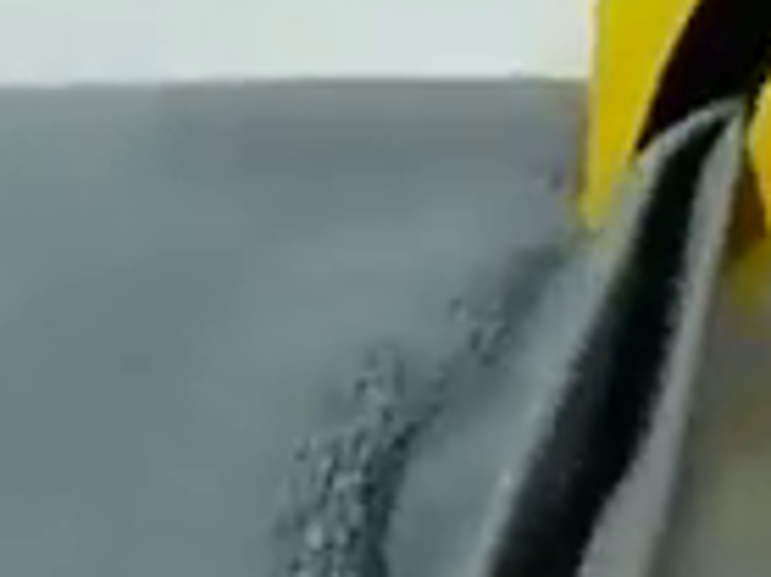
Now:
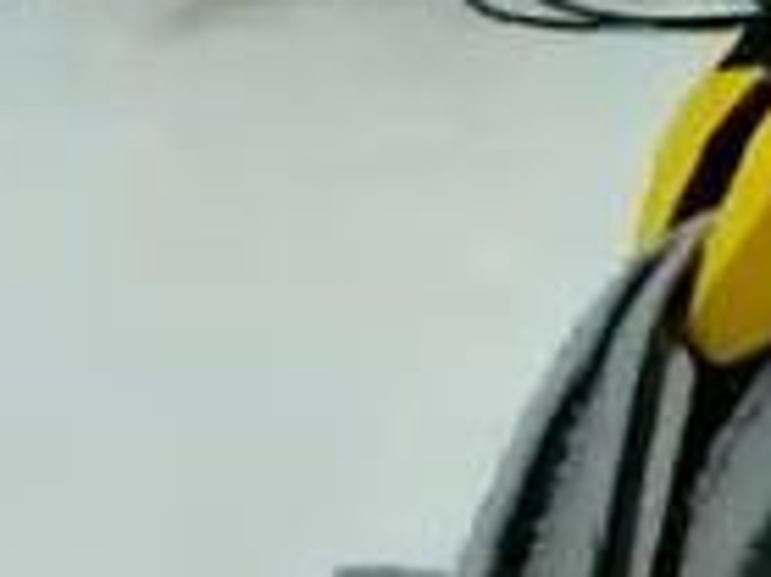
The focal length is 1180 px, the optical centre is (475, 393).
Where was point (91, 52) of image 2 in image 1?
out of view
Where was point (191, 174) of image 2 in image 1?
out of view
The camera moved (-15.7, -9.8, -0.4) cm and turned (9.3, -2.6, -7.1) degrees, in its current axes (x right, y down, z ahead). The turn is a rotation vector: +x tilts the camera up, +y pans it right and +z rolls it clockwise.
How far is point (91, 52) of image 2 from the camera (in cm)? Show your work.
Match in image 1: out of view, so can't triangulate
Depth by eye ≈ 59.9 cm
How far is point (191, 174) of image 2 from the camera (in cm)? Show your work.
Match in image 1: out of view, so can't triangulate
Depth by eye ≈ 47.9 cm
